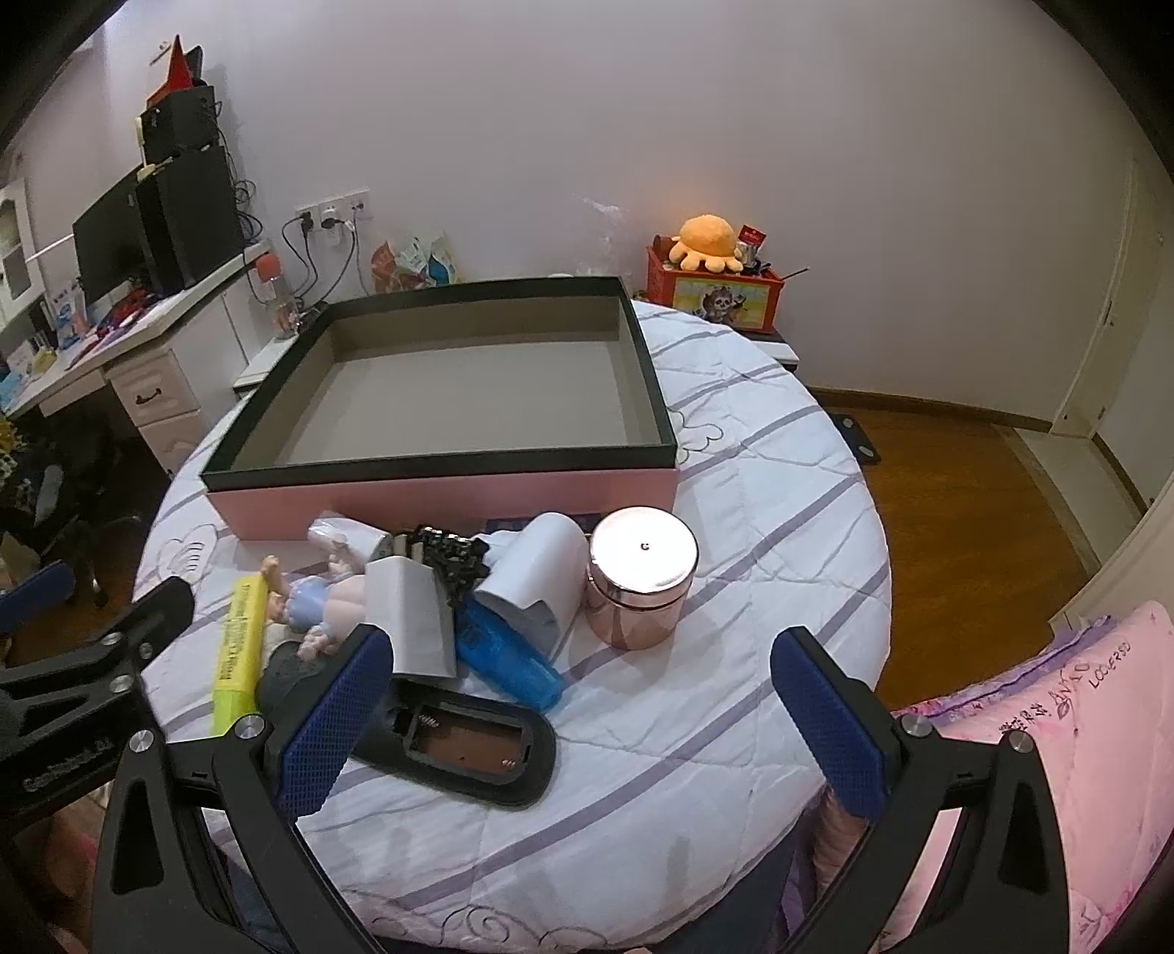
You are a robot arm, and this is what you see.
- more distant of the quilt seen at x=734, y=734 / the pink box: pink box
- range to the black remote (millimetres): 167
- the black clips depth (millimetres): 192
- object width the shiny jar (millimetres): 41
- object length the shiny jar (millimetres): 64
